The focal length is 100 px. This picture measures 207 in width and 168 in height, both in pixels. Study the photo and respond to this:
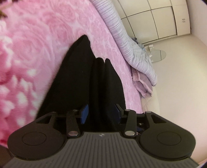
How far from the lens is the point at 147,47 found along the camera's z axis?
6.988 ft

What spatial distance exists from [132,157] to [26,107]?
12.9cm

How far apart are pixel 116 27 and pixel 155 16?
1.850 meters

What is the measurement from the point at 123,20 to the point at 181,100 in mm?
2037

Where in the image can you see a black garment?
[72,80]

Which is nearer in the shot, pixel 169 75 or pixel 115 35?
pixel 115 35

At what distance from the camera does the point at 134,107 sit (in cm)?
82.3

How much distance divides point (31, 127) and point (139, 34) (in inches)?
102.84

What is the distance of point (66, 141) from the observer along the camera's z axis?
5.1cm

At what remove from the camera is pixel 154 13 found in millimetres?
1562

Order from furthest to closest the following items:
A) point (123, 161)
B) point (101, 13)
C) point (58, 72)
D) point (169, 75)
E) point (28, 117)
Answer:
point (169, 75) → point (101, 13) → point (58, 72) → point (28, 117) → point (123, 161)

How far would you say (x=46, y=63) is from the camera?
0.146m

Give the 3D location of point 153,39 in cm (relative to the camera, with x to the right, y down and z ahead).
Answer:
(140.4, -117.2, 214.1)

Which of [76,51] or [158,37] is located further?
[158,37]

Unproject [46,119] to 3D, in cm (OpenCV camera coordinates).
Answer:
(-5.3, 3.6, 7.8)

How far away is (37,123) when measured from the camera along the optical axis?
0.066 m

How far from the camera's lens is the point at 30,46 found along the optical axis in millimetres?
119

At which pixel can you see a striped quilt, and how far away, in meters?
[129, 45], 0.875 meters

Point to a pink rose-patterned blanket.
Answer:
(38, 39)

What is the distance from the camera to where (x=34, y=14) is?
124 millimetres

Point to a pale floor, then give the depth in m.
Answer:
[181,77], 1.356 m
